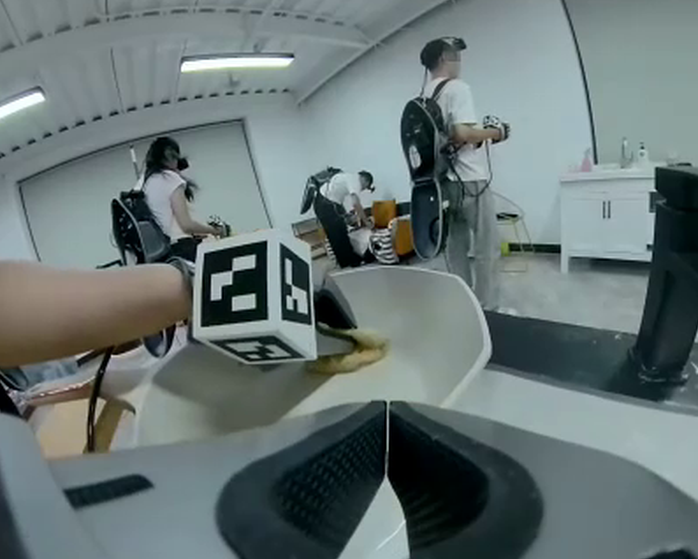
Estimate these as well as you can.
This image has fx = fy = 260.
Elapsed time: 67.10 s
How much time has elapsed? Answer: 67.10 seconds have elapsed.
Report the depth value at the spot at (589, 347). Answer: approximately 21 centimeters
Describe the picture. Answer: An arm with a black-and-white marker by its wrist reaches toward a pale basin-like object holding something yellowish, while three people wearing headgear and backpacks work in a bright room behind.
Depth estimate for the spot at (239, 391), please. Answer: approximately 28 centimeters
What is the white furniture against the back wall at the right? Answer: Cabinet
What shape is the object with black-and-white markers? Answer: Cube
